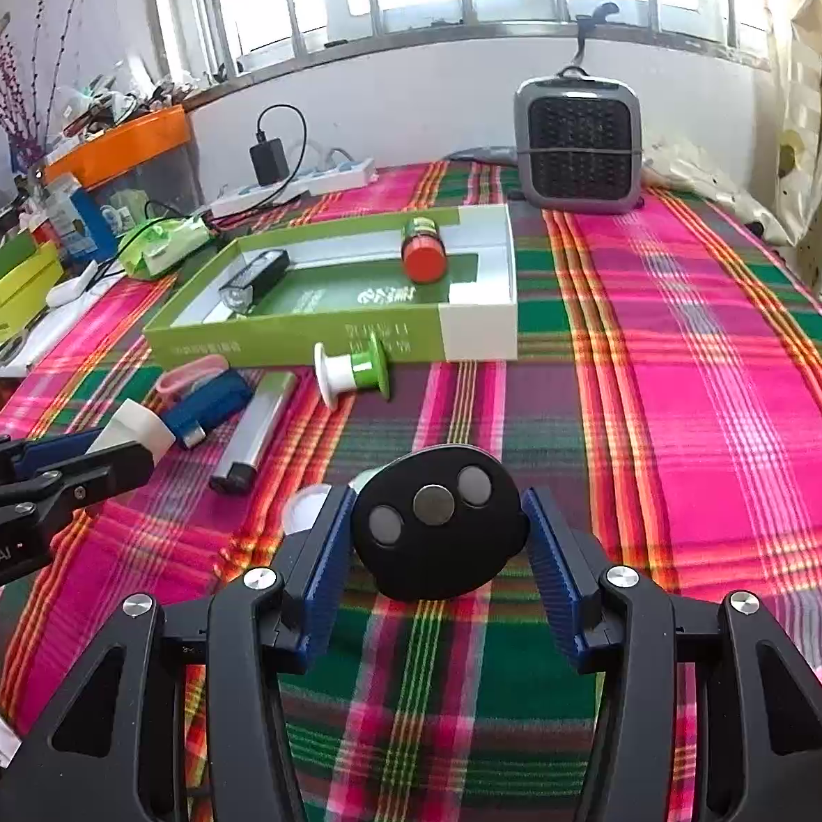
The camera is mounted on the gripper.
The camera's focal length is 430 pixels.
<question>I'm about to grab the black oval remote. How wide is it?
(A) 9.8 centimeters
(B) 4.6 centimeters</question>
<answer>B</answer>
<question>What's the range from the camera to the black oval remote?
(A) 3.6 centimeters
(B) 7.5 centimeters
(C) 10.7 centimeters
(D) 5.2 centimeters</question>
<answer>C</answer>
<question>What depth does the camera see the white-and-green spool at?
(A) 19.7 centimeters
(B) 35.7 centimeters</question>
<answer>A</answer>
